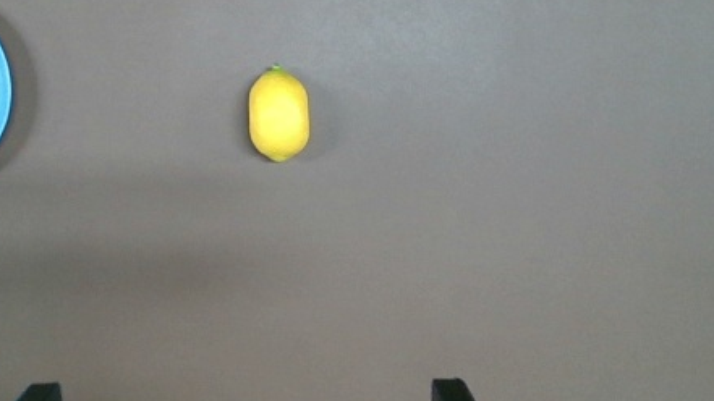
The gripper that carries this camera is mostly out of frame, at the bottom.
The side offset from the fingertips to the yellow lemon works out to 3 mm to the right.
In the gripper's frame, the yellow lemon sits relative to its pointing line, up or down, at 74 mm up.
Moving straight along its axis, the tool tip reaches the level of the yellow lemon after 431 mm.
